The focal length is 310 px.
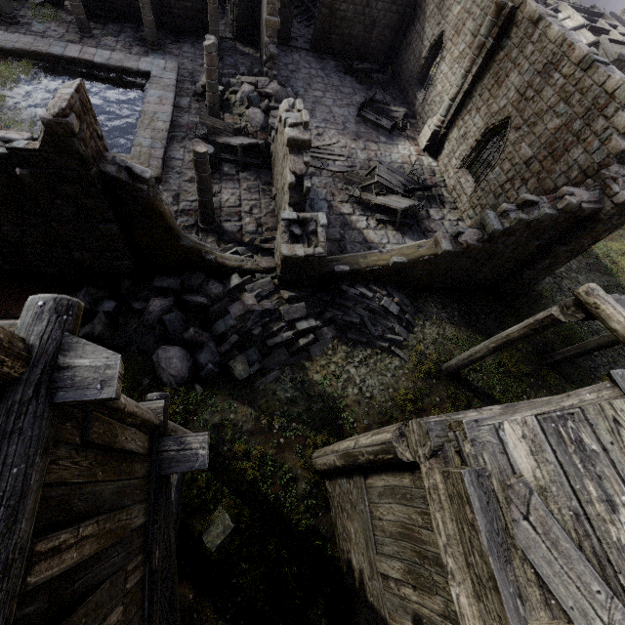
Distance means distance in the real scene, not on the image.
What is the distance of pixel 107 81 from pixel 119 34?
15.6 ft

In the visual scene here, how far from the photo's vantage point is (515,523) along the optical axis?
3148 millimetres

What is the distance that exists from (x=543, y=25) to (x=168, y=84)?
16.7m

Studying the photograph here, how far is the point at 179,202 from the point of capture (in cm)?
1278

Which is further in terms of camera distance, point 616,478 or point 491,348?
point 491,348

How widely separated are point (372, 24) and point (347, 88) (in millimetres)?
4975

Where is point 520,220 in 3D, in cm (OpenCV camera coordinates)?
(661, -293, 991)

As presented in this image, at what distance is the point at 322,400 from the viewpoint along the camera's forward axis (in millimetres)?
9500

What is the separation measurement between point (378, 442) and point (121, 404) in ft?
11.8

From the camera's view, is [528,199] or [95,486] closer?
[95,486]

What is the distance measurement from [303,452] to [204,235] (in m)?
8.67

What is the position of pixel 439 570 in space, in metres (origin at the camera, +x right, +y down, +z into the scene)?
(1.60, 3.24, 3.92)

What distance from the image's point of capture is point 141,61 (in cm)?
1670

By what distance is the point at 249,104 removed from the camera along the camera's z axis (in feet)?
54.0

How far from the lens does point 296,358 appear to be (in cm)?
1001

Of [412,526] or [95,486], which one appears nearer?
[95,486]

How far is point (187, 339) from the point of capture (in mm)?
9039

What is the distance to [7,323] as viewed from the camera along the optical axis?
6.40 feet

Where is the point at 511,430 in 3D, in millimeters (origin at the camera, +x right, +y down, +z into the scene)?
(2341, 1386, 3682)

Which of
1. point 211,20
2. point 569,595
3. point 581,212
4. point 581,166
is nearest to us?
point 569,595

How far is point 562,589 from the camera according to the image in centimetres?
288

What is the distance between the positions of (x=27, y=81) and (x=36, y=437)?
21.5 metres

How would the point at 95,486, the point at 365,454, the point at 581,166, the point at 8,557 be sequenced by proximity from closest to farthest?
the point at 8,557 → the point at 95,486 → the point at 365,454 → the point at 581,166
